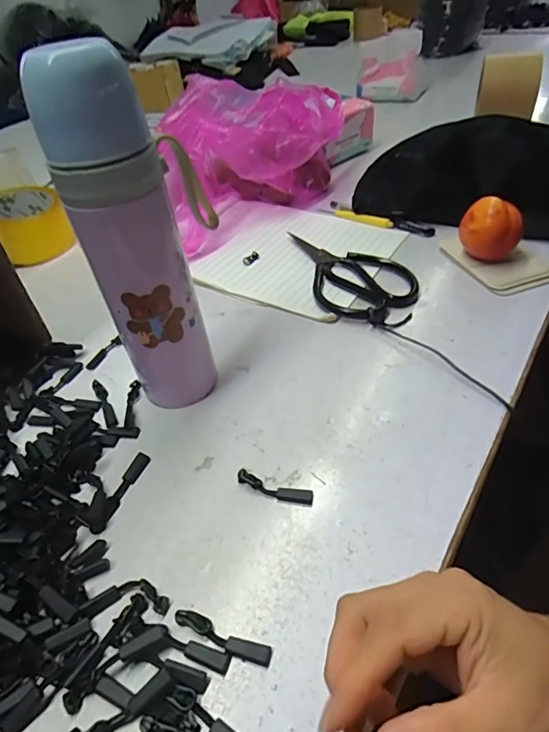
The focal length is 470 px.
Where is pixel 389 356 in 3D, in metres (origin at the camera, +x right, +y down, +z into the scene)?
(0.098, -0.008, 0.400)

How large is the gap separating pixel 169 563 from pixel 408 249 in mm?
400

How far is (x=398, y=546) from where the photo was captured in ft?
0.923

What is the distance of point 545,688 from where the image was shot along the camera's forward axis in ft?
0.588

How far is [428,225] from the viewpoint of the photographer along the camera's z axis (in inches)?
21.19

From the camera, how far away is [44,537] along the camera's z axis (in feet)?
0.985

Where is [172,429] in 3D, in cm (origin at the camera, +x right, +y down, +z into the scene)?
(-8.1, 5.0, 36.9)

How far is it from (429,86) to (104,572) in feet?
3.533

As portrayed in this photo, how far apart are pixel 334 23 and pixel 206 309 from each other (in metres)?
1.398

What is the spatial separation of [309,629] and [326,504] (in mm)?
76

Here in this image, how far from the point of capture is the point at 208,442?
0.354 metres

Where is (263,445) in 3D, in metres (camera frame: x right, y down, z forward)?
(-0.008, 0.059, 0.347)

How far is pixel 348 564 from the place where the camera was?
27.7cm

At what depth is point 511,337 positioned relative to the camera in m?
0.400

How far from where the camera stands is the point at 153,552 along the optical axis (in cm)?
29.4

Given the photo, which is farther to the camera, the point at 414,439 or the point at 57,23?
the point at 57,23

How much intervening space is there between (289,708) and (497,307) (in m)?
0.361

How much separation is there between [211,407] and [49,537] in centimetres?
14.5

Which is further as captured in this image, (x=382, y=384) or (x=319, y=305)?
(x=319, y=305)

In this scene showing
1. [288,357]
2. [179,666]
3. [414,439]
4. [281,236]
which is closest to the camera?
[179,666]

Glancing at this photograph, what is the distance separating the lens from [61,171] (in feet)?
0.838

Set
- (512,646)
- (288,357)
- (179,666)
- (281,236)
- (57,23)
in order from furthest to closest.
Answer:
(57,23) > (281,236) > (288,357) > (179,666) > (512,646)

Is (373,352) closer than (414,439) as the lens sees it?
No
